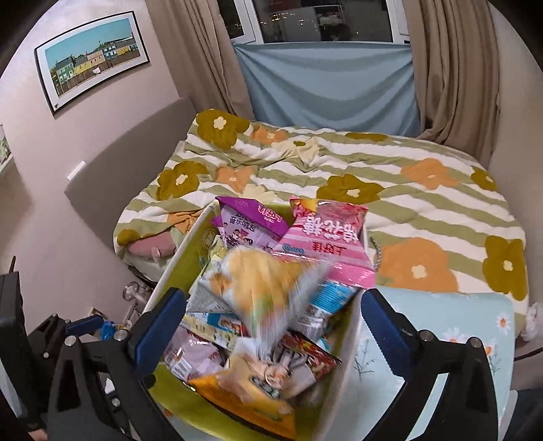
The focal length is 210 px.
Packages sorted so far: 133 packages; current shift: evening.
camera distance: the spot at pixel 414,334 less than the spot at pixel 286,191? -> Yep
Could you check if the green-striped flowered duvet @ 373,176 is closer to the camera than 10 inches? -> Nope
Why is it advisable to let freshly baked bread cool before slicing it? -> Cooling allows the crumb to set, so the bread slices cleanly and does not become gummy.
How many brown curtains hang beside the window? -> There are two brown curtains.
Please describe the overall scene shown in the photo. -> The photo shows a bedroom with a bed covered in a striped, flowered duvet near a window. Many colourful packages are gathered in the foreground, with dark gripper fingers on either side of them. A framed picture hangs on the wall at the left.
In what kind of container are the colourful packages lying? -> Box.
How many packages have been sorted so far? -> 133 packages.
